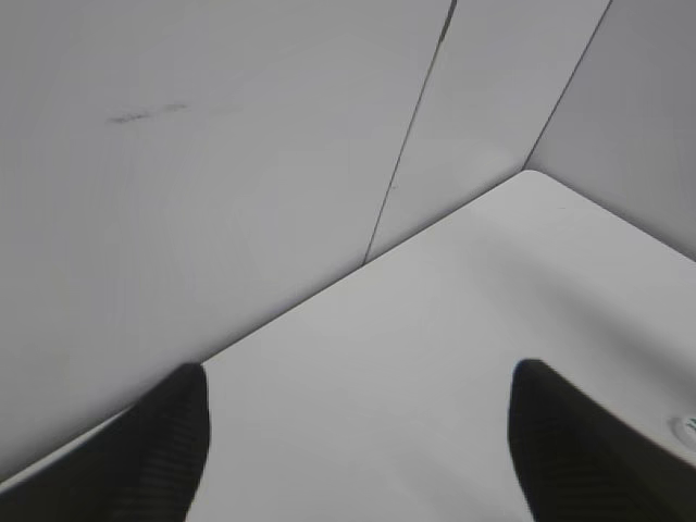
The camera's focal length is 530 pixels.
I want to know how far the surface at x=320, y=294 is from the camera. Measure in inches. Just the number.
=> 21.2
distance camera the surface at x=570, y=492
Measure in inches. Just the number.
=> 3.6
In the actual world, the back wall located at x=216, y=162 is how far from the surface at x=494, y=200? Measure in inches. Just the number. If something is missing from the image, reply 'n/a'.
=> 20.0
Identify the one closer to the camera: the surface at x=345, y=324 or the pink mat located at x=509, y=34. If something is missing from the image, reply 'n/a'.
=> n/a
